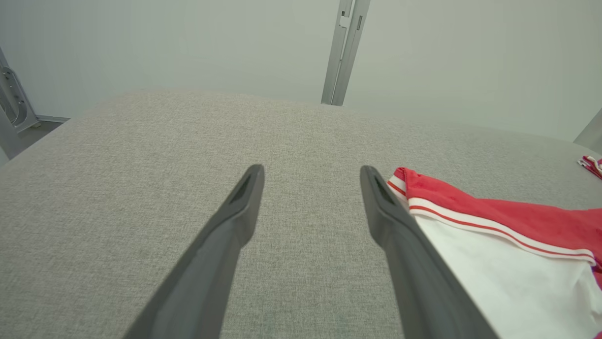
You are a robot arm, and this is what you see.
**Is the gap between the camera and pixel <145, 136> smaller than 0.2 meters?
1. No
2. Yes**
1

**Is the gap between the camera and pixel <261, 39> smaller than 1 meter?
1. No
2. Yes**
2

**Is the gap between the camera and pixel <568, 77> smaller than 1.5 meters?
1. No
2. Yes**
2

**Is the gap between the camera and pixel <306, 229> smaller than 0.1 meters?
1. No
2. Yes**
1

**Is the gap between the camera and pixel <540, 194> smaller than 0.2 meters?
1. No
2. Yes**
1

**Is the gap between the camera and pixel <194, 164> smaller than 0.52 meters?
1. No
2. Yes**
2

